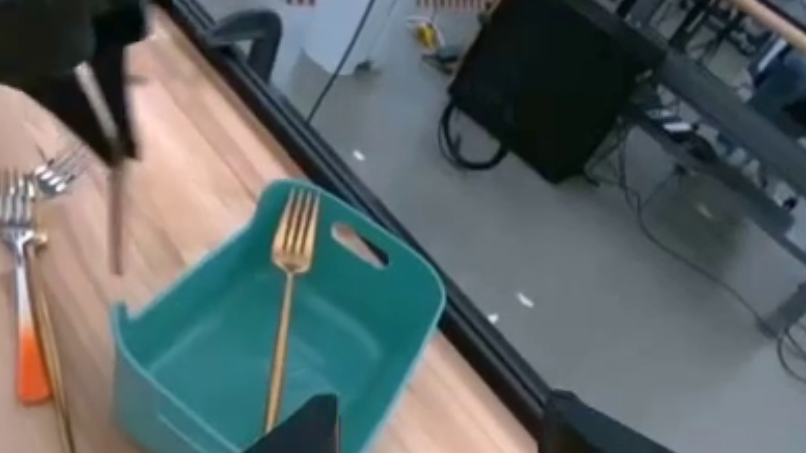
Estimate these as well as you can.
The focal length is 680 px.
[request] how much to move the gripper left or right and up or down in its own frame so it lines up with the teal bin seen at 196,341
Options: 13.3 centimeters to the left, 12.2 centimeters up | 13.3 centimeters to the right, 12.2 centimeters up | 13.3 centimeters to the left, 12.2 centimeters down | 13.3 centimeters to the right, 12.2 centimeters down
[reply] 13.3 centimeters to the left, 12.2 centimeters down
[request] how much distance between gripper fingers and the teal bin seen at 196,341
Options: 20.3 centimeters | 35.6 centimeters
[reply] 35.6 centimeters
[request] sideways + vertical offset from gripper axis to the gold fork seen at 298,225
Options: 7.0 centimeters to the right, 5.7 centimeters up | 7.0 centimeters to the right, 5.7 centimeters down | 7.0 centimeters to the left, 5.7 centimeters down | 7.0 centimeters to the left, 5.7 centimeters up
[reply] 7.0 centimeters to the left, 5.7 centimeters down
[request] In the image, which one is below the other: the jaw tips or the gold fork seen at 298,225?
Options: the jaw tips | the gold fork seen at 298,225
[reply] the jaw tips
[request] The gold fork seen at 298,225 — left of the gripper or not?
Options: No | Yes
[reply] Yes
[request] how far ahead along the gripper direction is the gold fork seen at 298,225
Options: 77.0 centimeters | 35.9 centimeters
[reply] 35.9 centimeters
